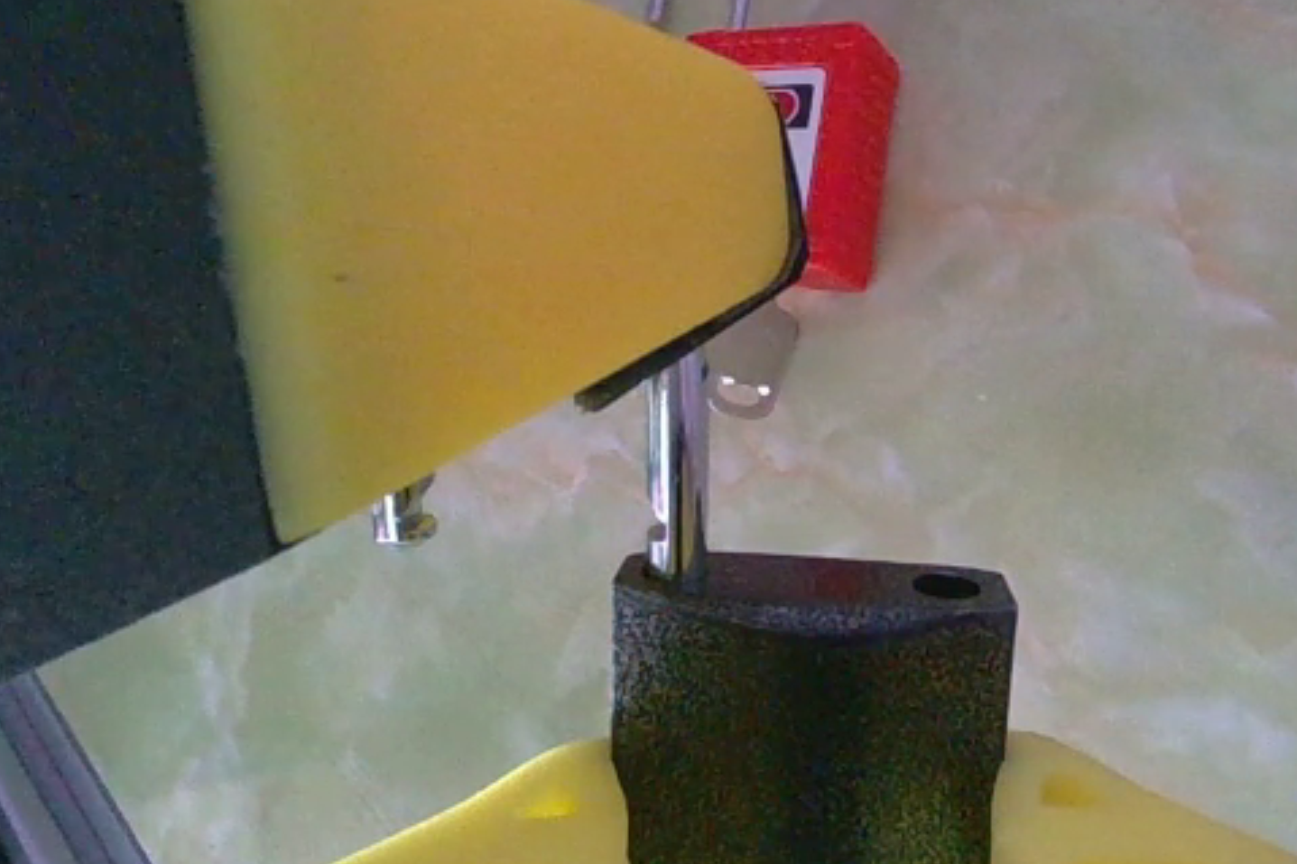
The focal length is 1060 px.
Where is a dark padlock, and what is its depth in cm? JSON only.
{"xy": [813, 702], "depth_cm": 8.0}
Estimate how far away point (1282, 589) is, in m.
0.163
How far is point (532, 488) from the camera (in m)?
0.232
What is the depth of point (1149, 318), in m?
0.177
